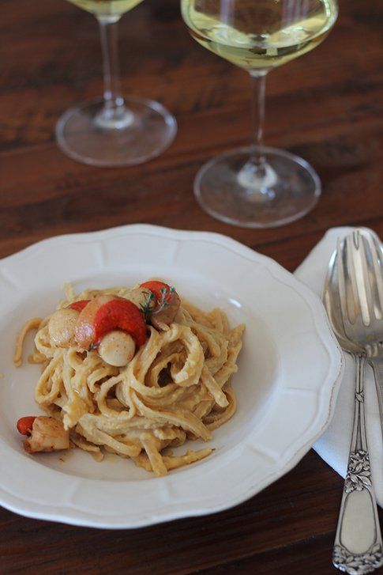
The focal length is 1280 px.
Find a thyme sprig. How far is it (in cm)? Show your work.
Pixel: (158, 304)
Endpoints: (143, 313), (174, 288)
Size in pixels = sqrt((174 - 143)**2 + (313 - 288)**2) = 40 px
Actual size ~ 2.1 cm
Distance = focal length * actual size / size in pixels = 1280 * 2.1 / 40 = 67.2 cm
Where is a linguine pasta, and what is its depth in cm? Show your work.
Pixel: (142, 387)
Endpoints: (35, 392), (229, 383)
Size in pixels = sqrt((229 - 35)**2 + (392 - 383)**2) = 194 px
Actual size ~ 10.4 cm
Distance = focal length * actual size / size in pixels = 1280 * 10.4 / 194 = 68.6 cm
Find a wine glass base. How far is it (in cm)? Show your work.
Pixel: (254, 191)
Endpoints: (194, 187), (321, 189)
Size in pixels = sqrt((321 - 194)**2 + (189 - 187)**2) = 127 px
Actual size ~ 9.0 cm
Distance = focal length * actual size / size in pixels = 1280 * 9.0 / 127 = 90.7 cm
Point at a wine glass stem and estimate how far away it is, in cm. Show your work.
Pixel: (111, 78)
Endpoints: (107, 18), (114, 127)
Size in pixels = sqrt((114 - 107)**2 + (127 - 18)**2) = 109 px
Actual size ~ 8.6 cm
Distance = focal length * actual size / size in pixels = 1280 * 8.6 / 109 = 101.0 cm
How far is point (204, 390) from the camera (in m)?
0.694
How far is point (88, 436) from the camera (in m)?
0.679
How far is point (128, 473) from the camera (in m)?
0.668
